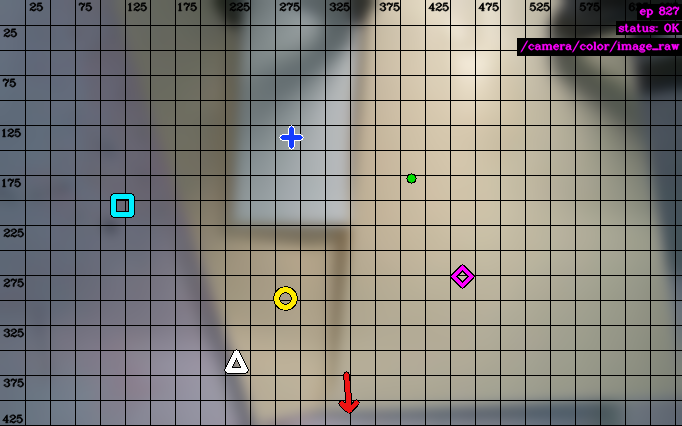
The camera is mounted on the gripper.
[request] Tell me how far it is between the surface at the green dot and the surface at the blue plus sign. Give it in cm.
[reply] About 4.0 centimetres apart.
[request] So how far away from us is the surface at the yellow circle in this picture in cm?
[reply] That's 8.9 centimetres.
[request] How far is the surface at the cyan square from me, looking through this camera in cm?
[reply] The surface at the cyan square sits about 7.8 centimetres away.
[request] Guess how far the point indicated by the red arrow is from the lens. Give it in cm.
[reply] Approximately 9.4 centimetres.
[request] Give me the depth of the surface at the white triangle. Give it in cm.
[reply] Roughly 8.5 centimetres.
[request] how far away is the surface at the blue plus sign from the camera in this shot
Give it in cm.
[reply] Roughly 8.7 centimetres from the viewpoint.
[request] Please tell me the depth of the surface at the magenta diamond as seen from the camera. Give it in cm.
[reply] I'd estimate 10.3 centimetres.
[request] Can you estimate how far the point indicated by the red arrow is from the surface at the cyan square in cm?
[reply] Somewhere around 8.5 centimetres.
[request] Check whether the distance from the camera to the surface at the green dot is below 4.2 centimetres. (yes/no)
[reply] No
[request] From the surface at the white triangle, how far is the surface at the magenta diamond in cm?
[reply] Around 7.2 centimetres, point to point.
